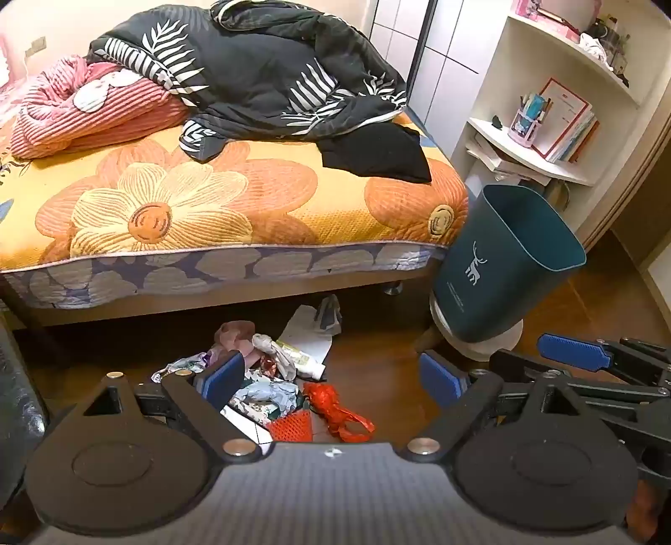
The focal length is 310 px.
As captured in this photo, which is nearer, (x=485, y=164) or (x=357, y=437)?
(x=357, y=437)

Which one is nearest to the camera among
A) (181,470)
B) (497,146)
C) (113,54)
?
(181,470)

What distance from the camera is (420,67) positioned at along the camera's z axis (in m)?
1.12

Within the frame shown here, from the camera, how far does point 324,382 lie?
0.72 meters

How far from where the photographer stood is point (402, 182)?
23.00 inches

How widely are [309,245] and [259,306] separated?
0.35m

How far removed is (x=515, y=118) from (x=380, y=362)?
0.89 meters

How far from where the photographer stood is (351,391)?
719mm

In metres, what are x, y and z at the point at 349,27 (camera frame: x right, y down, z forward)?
(0.040, -0.589, 0.556)

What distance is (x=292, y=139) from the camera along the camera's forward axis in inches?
24.37

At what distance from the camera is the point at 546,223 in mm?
581

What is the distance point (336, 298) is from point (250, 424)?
0.38 metres

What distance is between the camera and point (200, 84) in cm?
53.3

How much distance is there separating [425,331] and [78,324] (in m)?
1.00

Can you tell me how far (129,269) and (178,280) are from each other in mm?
91

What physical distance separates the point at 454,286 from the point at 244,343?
1.566 ft

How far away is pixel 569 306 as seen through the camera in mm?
1029

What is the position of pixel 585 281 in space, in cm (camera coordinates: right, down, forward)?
(122.3, 0.8, 115.2)

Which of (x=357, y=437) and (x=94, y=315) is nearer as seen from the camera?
(x=94, y=315)

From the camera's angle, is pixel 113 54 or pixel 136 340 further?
pixel 136 340

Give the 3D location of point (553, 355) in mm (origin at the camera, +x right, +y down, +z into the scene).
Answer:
(156, 54, 176)

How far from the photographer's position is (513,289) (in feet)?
1.62

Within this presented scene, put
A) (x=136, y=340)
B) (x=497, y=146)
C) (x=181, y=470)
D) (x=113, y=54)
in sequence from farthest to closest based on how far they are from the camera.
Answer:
(x=497, y=146) → (x=136, y=340) → (x=113, y=54) → (x=181, y=470)
